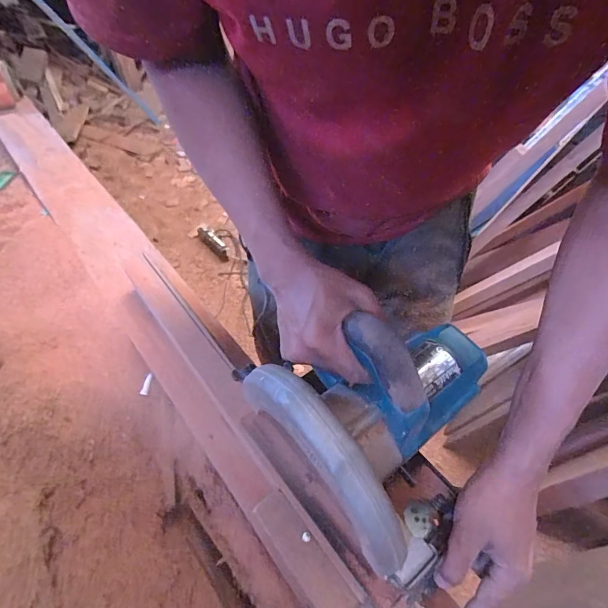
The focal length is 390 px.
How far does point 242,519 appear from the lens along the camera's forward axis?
1.534ft

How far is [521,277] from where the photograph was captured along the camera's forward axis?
1166 mm

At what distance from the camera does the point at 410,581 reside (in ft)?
0.985

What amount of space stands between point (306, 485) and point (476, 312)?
0.998m

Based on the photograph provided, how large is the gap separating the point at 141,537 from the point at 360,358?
0.369 meters

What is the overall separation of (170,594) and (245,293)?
4.377 feet

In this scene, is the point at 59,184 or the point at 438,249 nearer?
the point at 438,249

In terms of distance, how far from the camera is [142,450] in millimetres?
553

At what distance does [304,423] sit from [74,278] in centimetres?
64.4

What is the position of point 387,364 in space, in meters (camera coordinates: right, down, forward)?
(0.064, 0.047, 0.293)

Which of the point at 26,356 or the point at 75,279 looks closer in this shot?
the point at 26,356

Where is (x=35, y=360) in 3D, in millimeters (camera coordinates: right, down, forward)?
(-404, 89, 622)

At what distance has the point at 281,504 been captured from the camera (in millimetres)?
387

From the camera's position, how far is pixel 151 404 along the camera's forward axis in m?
0.608

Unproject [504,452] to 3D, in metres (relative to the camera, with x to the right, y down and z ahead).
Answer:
(0.164, 0.122, 0.303)

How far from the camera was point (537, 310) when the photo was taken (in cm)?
109.0

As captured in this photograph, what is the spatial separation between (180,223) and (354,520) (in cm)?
220.1

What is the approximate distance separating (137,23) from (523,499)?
48.0cm

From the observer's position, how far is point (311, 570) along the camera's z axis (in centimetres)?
34.7

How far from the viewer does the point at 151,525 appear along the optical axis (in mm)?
482

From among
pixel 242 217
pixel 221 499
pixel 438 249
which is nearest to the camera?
pixel 242 217

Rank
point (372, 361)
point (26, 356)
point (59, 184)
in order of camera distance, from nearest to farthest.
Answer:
point (372, 361) < point (26, 356) < point (59, 184)

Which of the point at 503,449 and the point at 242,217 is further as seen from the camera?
the point at 242,217
